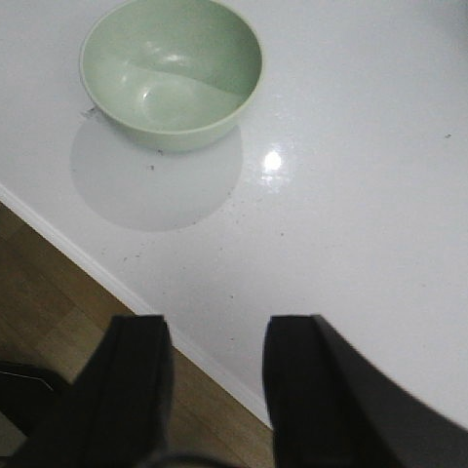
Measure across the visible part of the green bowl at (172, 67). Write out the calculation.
Physical size: about 12.6 cm
Opposite edges: (82, 75), (259, 75)
Apparent size = 259 - 82 = 177 px
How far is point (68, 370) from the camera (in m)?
1.080
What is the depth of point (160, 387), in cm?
9.1
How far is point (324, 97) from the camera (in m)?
0.413
